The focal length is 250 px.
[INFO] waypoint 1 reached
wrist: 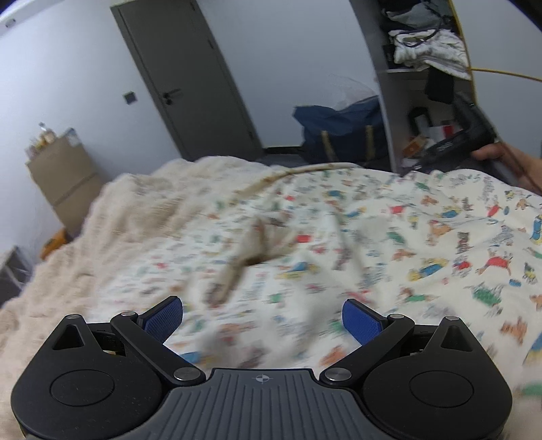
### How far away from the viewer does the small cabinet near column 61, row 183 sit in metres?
1.16 metres.

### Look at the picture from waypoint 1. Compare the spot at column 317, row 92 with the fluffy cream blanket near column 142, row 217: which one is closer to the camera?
The fluffy cream blanket near column 142, row 217.

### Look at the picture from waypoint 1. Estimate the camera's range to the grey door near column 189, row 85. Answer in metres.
1.88 metres.

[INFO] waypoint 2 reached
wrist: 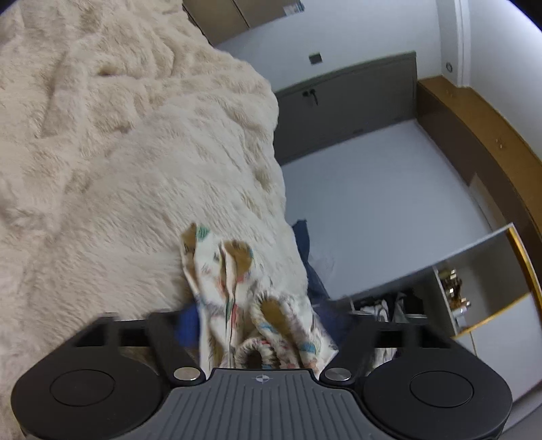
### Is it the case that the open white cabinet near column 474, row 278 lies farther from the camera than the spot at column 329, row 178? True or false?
False.

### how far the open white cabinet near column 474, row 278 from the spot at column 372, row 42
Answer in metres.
2.03 metres.

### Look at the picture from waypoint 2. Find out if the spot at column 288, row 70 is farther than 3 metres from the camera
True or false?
False.

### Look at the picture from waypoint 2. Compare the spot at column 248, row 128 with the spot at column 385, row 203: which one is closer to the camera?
The spot at column 248, row 128.

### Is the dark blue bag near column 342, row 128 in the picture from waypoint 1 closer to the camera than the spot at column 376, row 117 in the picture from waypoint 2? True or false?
True.

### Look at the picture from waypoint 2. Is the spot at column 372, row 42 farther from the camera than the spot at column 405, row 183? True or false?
False.

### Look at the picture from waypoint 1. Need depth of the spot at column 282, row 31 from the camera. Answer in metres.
1.44 metres.

